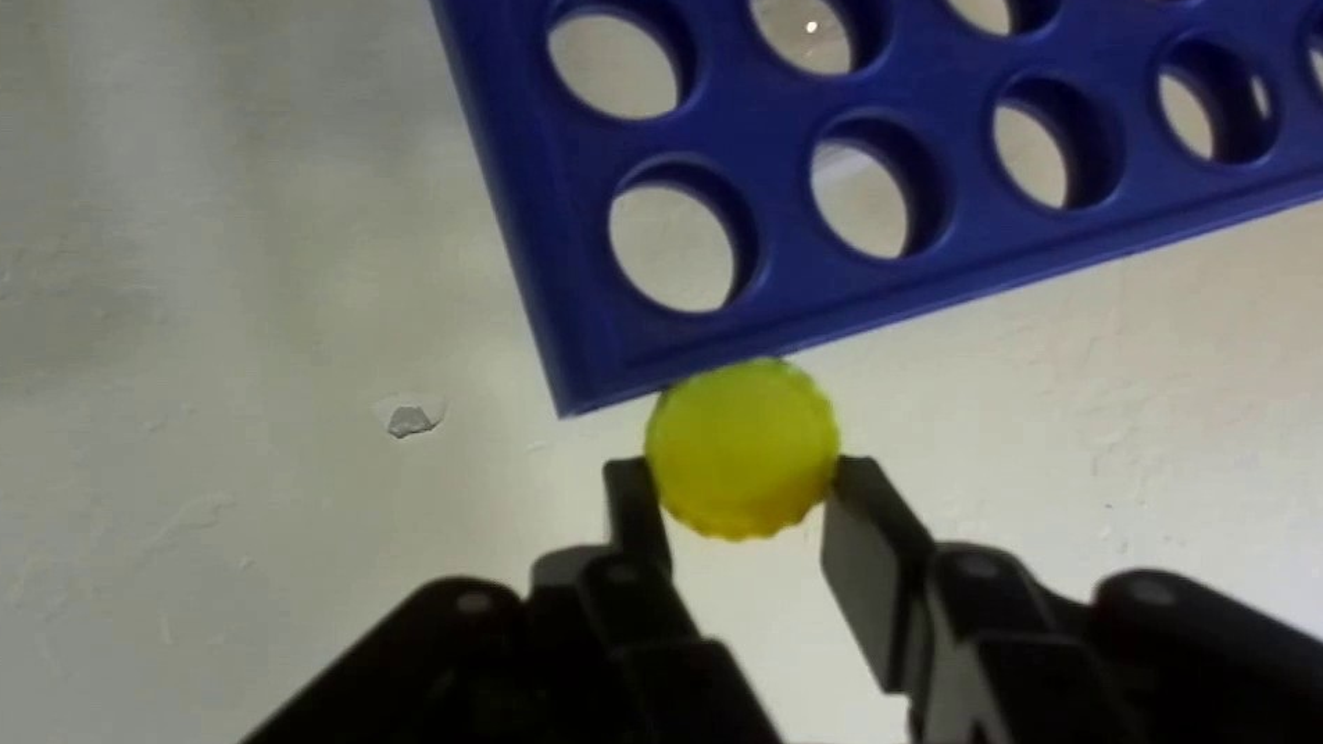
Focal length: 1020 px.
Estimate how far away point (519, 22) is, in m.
0.149
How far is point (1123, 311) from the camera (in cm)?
38.6
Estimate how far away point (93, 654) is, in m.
0.266
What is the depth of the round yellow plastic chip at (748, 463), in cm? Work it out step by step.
Actual size ≈ 2.8 cm
Edge pixels: (717, 370), (772, 533)
Apparent size = √((772 − 717)² + (533 − 370)²) = 172 px
Distance from the camera = focal length × actual size ÷ apparent size = 1020 × 2.8 ÷ 172 = 16.6 cm
